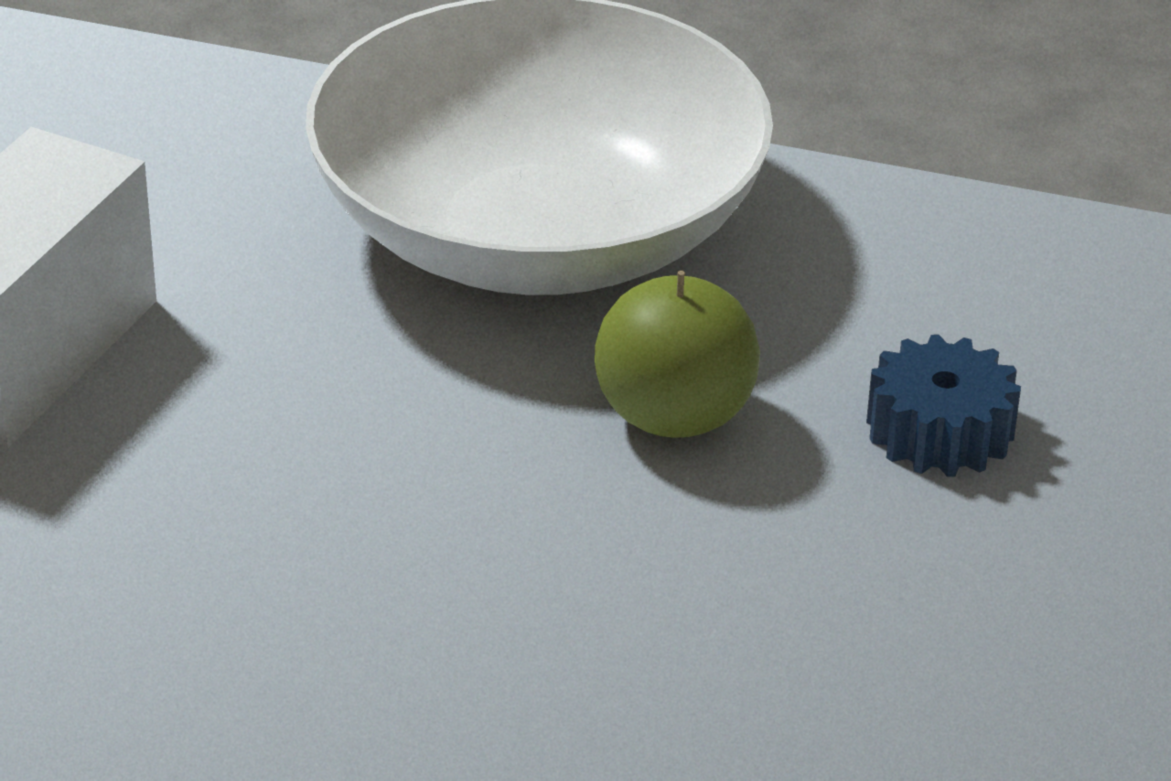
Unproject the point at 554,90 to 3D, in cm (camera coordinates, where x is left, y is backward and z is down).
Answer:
(1.3, -127.4, -12.5)

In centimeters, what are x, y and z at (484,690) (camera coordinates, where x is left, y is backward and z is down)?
(3.4, -102.0, 10.0)

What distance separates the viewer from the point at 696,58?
125.0cm

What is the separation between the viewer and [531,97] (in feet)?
4.176

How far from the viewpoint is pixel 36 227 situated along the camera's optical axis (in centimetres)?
111.2

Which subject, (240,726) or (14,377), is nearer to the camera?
(240,726)

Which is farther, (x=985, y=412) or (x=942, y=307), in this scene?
(x=942, y=307)

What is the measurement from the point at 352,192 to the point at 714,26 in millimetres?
1395

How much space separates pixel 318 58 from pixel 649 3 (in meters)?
0.283

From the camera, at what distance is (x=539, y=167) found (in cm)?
125.6

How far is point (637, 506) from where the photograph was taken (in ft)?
3.596

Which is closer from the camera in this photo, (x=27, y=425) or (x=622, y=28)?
(x=27, y=425)

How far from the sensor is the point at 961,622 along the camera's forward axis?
105.1 centimetres

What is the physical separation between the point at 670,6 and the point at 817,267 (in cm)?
135.6

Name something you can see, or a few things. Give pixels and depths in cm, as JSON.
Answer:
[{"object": "bowl", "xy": [539, 141], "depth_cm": 126.7}]

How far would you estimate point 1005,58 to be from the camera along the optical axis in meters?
2.486

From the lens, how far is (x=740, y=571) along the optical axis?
1.070 metres

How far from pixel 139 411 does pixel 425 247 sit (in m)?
0.122
